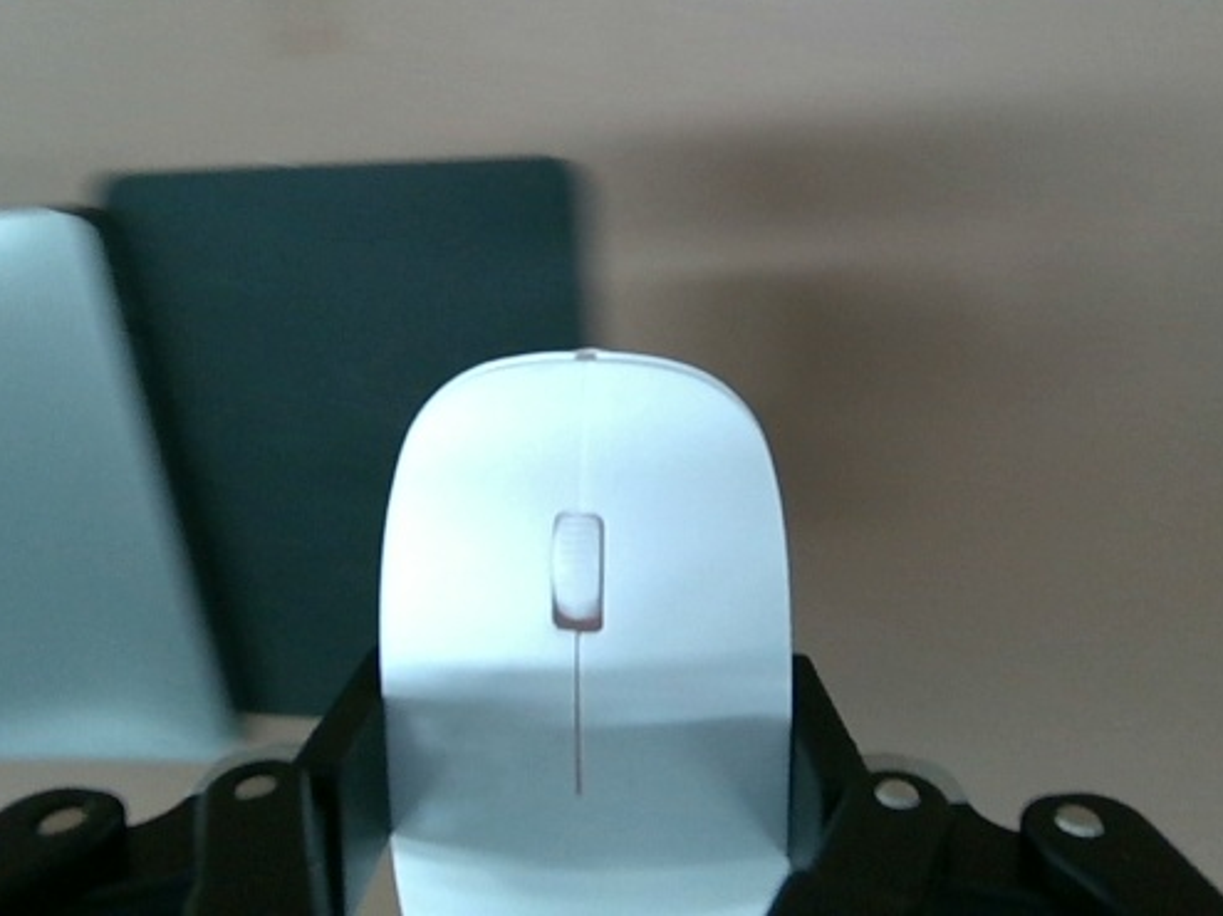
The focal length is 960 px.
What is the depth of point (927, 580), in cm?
31.2
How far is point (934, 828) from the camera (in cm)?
10.8
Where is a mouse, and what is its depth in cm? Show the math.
Location: (585, 600)
Endpoints: (380, 632), (788, 632)
Size in the image = 788 − 380 = 408 px
Real size ≈ 5.7 cm
Depth = focal length × real size ÷ size in the image = 960 × 5.7 ÷ 408 = 13.4 cm
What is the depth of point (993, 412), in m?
0.29
